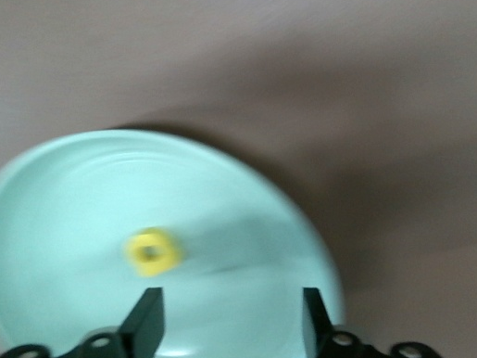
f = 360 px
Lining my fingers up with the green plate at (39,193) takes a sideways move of 10.4 cm left.
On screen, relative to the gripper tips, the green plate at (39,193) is higher.
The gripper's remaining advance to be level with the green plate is 2.9 cm.
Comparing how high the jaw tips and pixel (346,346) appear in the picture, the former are higher.
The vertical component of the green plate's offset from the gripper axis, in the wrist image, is 4.7 cm up.
